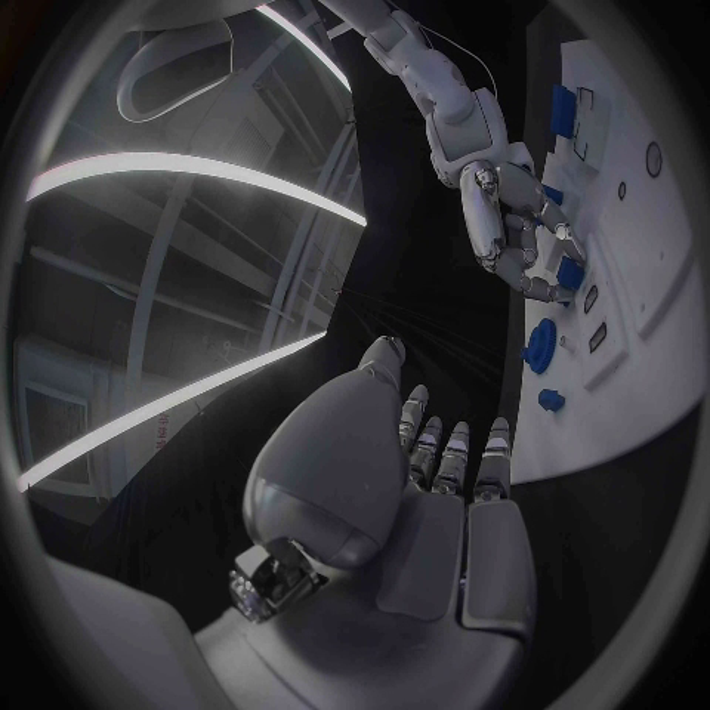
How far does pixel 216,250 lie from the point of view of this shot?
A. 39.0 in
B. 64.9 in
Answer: B. 64.9 in
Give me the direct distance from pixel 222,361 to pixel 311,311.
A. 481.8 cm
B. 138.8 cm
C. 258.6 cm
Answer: B. 138.8 cm
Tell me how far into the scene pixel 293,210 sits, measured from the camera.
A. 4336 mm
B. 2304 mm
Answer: B. 2304 mm
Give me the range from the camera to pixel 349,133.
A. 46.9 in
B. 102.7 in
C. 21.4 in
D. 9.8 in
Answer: B. 102.7 in
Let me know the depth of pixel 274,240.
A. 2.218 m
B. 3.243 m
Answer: A. 2.218 m
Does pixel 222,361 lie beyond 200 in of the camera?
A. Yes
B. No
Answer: B. No
